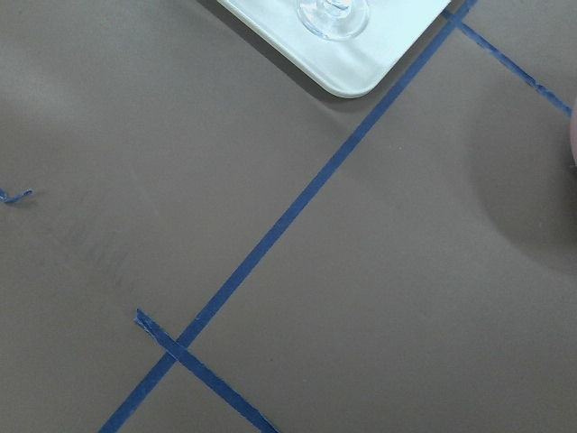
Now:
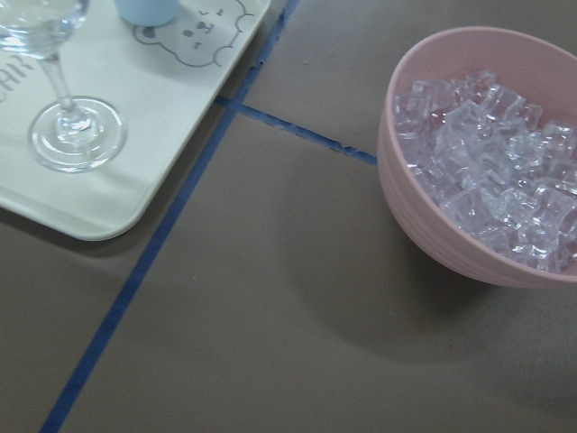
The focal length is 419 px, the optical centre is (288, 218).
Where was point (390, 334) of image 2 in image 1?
[535, 239]
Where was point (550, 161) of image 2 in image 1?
out of view
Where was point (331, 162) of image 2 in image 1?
[523, 93]
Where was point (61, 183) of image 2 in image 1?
[316, 44]
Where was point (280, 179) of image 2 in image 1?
[479, 94]
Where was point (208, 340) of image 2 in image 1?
[402, 196]
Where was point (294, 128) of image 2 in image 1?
[499, 55]
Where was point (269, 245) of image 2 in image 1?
[459, 143]
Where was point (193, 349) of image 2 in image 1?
[390, 198]
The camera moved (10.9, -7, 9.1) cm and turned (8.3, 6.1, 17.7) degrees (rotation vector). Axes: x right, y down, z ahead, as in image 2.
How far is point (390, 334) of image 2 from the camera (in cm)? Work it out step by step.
Match in image 1: (535, 239)
Lens distortion: small
With the camera's turn undone = (535, 239) rotated by (-8.3, -6.1, -17.7) degrees = (484, 231)
Shift in y = 231 - 334 = -103 px
Pixels from centre = 231 - 218 = 13 px
Depth = (focal length * move down - pixels from centre * move ahead) / shift = (419 * (-7) - 13 * 9.1) / (-103) = (-2933 - 118.3) / (-103) = -3051.3 / (-103) = 29.6 cm
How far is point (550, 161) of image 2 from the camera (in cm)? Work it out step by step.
Match in image 1: out of view, so can't triangulate
Depth ≈ 32.1 cm
